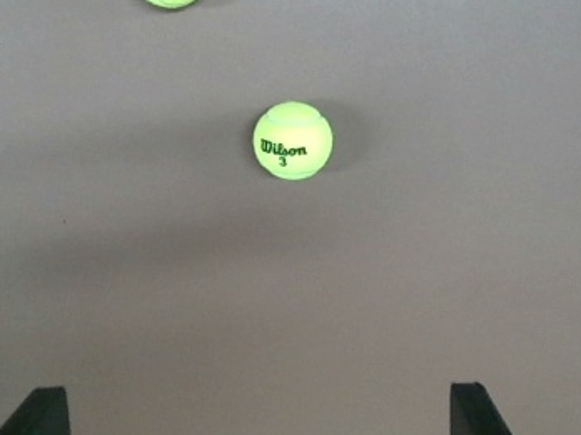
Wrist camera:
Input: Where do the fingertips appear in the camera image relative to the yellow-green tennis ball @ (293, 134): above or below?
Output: Below.
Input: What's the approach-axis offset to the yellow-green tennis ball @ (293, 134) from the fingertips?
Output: 38.5 cm.
